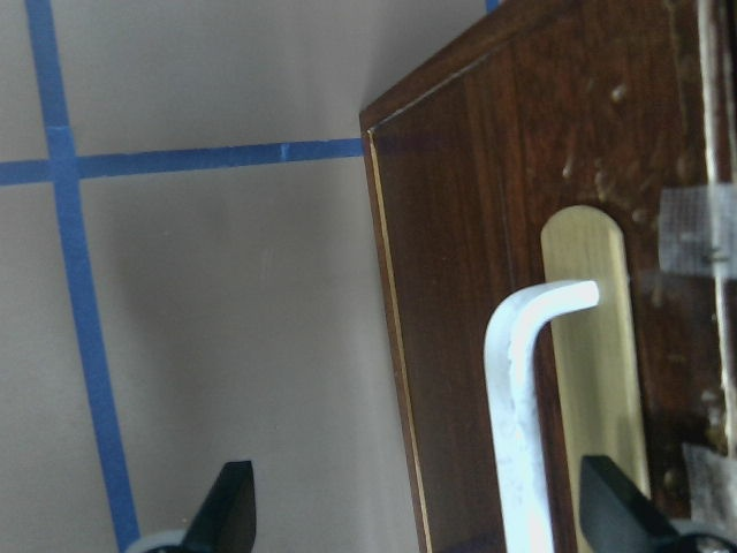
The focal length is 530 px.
Operator: In image space from the wrist cam, does the gripper go up or down toward the smooth whitish handle at <523, 313>?
A) down B) up
Robot: B
Operator: What lateral correction lines the TCP up with the smooth whitish handle at <523, 313>?
A) right 0.03 metres B) left 0.03 metres
Robot: A
